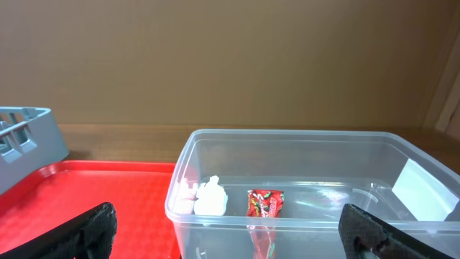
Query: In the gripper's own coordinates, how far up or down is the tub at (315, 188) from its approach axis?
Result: 183 millimeters down
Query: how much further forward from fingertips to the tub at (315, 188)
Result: 245 millimeters
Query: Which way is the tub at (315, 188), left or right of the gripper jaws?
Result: right
